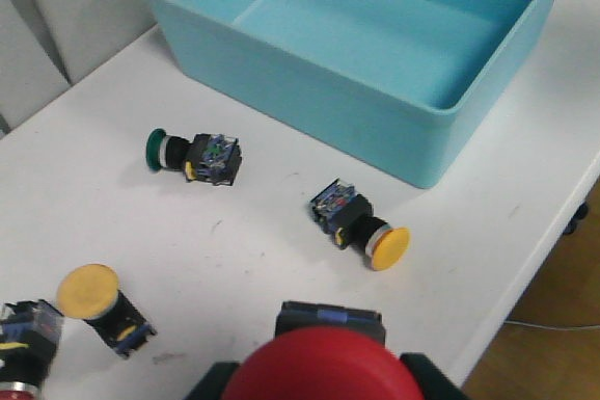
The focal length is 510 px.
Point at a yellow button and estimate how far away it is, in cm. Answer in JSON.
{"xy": [88, 291], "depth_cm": 32.8}
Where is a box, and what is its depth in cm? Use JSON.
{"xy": [347, 96], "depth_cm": 39.1}
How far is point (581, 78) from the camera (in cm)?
49.1
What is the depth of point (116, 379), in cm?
36.8
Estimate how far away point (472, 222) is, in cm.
41.9
